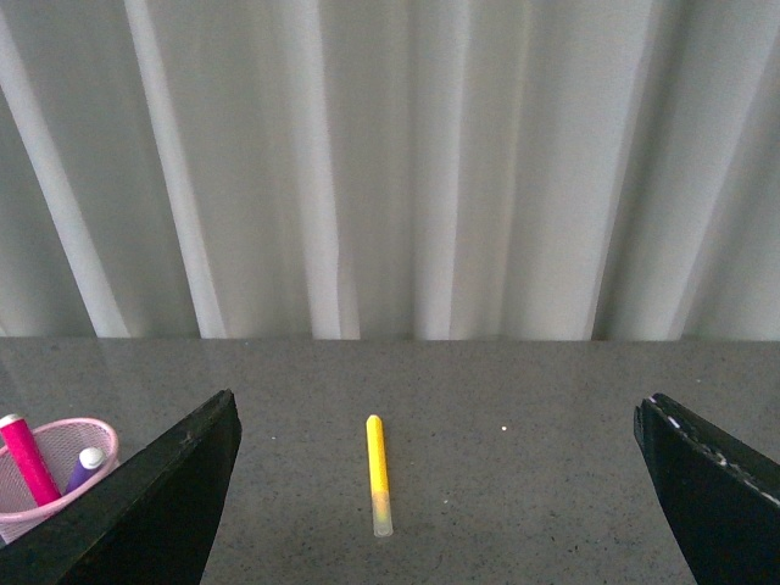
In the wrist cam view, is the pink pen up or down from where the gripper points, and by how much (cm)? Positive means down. +18.5
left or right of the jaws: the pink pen left
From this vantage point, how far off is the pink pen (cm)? 34.3
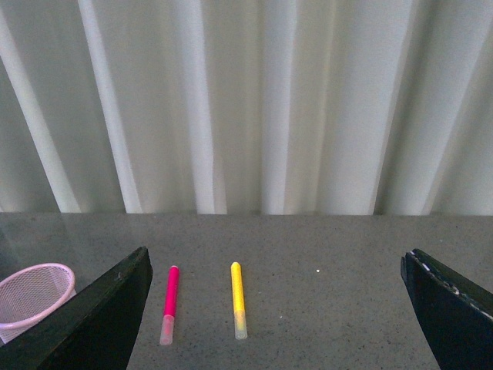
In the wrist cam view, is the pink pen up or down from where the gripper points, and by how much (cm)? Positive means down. +28.5
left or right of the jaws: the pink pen left
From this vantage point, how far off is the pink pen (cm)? 42.7
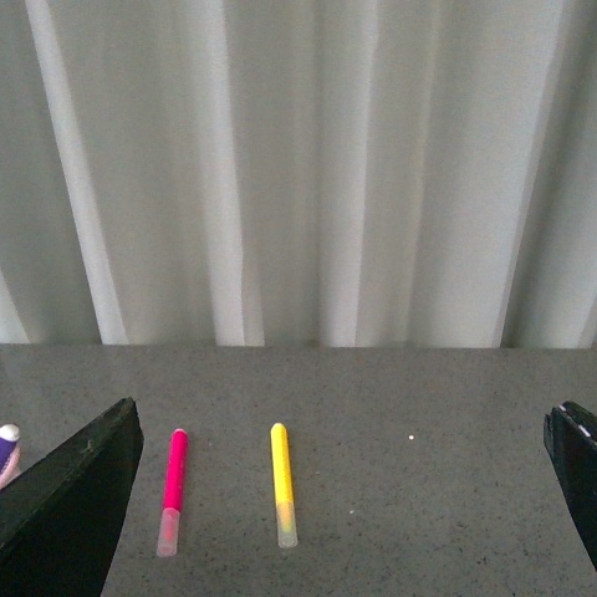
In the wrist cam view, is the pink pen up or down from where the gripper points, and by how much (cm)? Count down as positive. +28.6
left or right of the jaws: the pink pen left
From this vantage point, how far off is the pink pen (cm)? 43.8
